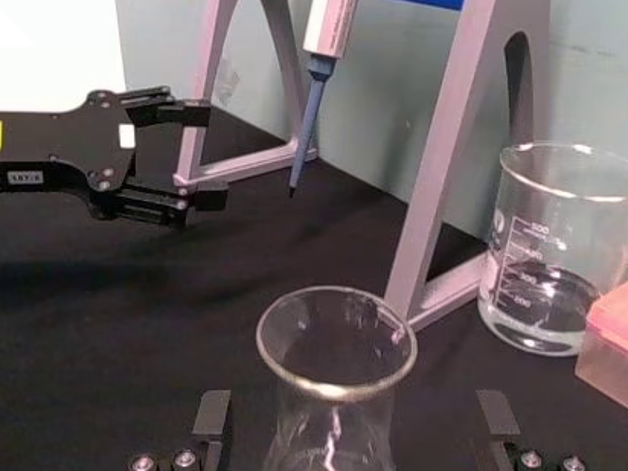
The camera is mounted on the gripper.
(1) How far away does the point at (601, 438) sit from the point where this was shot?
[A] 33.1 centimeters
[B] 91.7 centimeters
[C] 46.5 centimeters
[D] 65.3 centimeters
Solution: A
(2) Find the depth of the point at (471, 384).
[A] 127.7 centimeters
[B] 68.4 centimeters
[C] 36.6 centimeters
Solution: C
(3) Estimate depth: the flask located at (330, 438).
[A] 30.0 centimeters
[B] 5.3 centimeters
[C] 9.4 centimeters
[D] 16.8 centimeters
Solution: D
